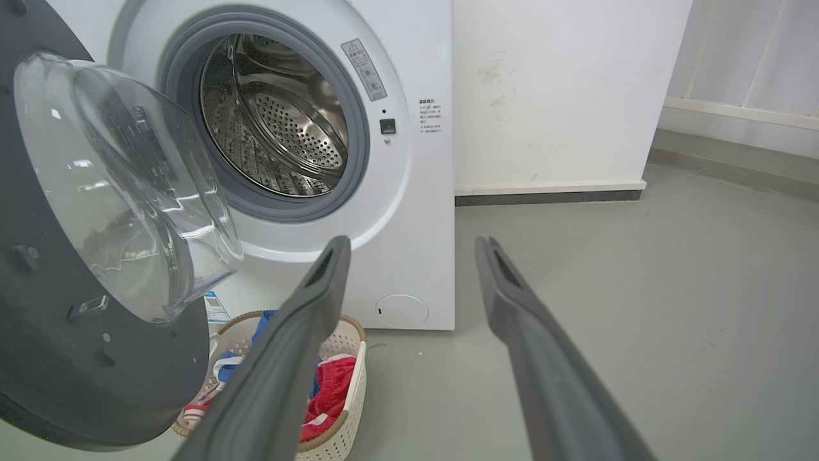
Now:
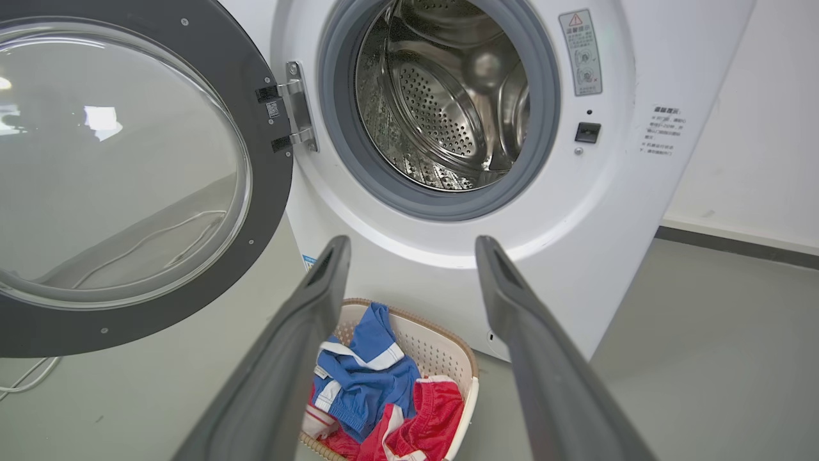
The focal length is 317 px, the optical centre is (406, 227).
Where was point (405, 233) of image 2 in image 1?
[280, 239]
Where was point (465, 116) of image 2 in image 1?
[324, 133]
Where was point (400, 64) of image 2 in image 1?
[253, 94]
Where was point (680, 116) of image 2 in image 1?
[436, 104]
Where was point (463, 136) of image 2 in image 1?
[328, 150]
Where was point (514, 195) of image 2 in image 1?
[356, 185]
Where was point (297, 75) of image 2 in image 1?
[142, 115]
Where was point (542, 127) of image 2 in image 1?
[356, 128]
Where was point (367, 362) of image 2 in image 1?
hidden
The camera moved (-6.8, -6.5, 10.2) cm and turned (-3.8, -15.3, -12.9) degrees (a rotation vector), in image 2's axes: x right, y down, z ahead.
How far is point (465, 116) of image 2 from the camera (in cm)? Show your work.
Match in image 1: (324, 133)
Lens distortion: small
With the camera's turn undone = (324, 133) rotated by (3.8, 15.3, 12.9) degrees = (434, 106)
Shift in x = 434 - 465 = -31 px
Pixels from centre = 434 - 406 = 28 px
Depth = (focal length * move right - pixels from centre * move ahead) / shift = (317 * (-6.8) - 28 * 10.2) / (-31) = (-2155.6 - 285.6) / (-31) = -2441.2 / (-31) = 78.7 cm
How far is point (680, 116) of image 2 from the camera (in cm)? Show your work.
Match in image 1: (436, 104)
Lens distortion: too large to triangulate
Estimated depth ~ 28.8 cm
